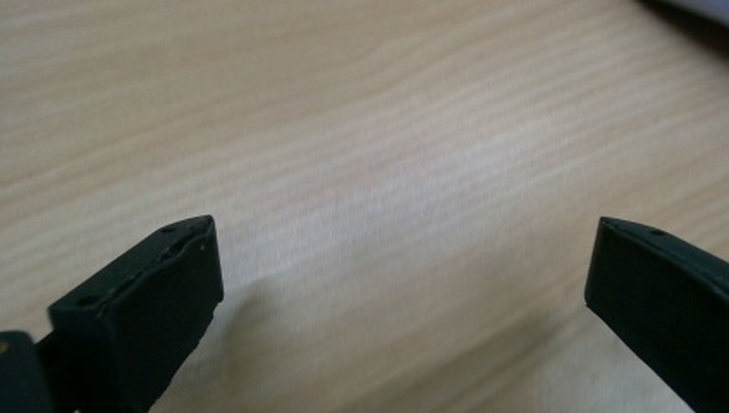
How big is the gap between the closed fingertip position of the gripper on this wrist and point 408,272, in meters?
0.01

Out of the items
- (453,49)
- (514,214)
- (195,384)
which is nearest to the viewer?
(195,384)

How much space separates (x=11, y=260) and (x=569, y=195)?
0.17 meters

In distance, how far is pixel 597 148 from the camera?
5.15 inches

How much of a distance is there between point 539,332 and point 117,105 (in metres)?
0.16

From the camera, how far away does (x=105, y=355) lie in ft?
0.18

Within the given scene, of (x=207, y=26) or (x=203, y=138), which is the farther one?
(x=207, y=26)

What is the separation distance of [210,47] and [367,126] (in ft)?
0.24

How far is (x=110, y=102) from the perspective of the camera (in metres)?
0.13

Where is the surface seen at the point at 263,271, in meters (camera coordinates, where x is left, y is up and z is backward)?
(0.029, -0.019, -0.108)

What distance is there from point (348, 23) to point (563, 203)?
0.11m

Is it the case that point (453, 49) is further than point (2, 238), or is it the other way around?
point (453, 49)

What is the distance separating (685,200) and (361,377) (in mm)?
119

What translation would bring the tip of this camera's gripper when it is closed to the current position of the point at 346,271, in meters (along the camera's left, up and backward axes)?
(0.015, -0.011, 0.004)

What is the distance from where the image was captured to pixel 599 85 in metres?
0.14

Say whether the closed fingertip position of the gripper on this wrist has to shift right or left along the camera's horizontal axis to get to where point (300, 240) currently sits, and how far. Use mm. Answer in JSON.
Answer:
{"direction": "left", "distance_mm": 29}

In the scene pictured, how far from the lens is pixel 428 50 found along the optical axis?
15.0 cm

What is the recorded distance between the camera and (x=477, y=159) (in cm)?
12.8

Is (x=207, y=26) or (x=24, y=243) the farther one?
(x=207, y=26)

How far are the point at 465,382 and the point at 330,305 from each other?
0.134 feet

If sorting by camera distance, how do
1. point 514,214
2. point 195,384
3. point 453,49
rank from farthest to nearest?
point 453,49
point 514,214
point 195,384

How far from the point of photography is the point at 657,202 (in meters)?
0.12

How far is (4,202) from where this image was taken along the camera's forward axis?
0.379 feet

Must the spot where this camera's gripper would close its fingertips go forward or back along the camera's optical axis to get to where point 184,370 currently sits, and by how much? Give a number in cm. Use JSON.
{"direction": "back", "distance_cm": 1.7}

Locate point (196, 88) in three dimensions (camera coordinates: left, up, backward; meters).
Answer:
(0.062, 0.044, -0.138)

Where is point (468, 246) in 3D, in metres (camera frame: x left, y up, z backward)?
(-0.032, -0.012, -0.113)

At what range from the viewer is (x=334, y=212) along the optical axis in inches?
4.62
